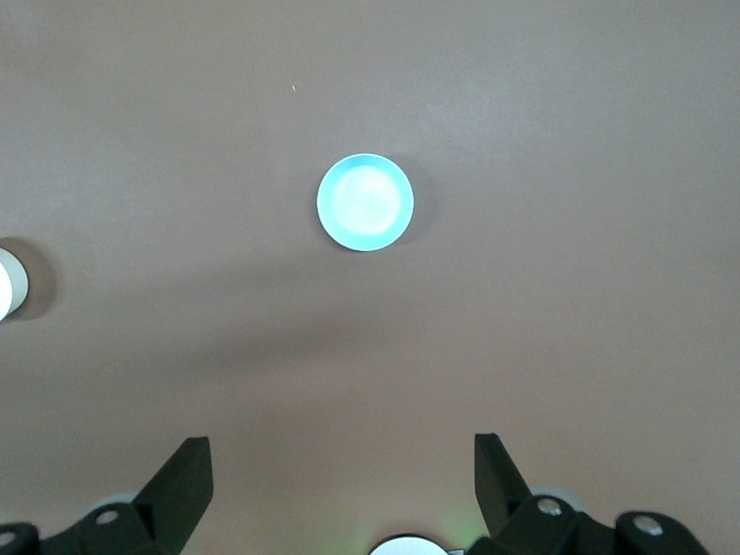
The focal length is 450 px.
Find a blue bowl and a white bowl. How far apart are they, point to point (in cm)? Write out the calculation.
Blue bowl: at (364, 201), depth ≈ 58.6 cm
White bowl: at (10, 296), depth ≈ 58.9 cm
Offset across the image ≈ 48.7 cm
Depth offset = 58.9 − 58.6 = 0.3 cm
Straight-line distance = √(offset across the image² + depth offset²) = √(48.7² + 0.3²) = 48.7 cm
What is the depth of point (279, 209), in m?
0.603
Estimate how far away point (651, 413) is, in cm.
64.8
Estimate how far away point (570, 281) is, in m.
0.611
